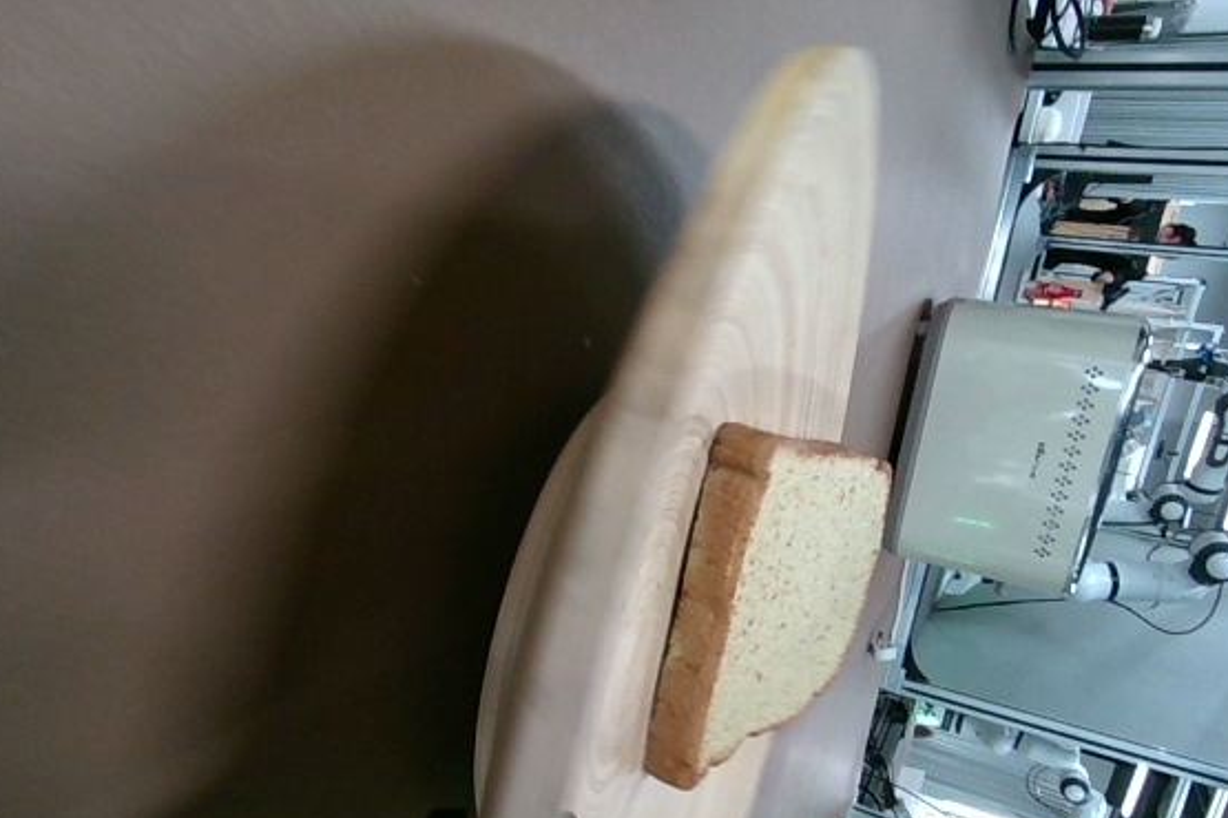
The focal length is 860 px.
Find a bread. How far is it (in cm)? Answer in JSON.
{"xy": [788, 522], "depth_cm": 21.9}
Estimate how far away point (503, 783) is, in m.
0.119
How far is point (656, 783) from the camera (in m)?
0.250
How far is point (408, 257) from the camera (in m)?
0.147
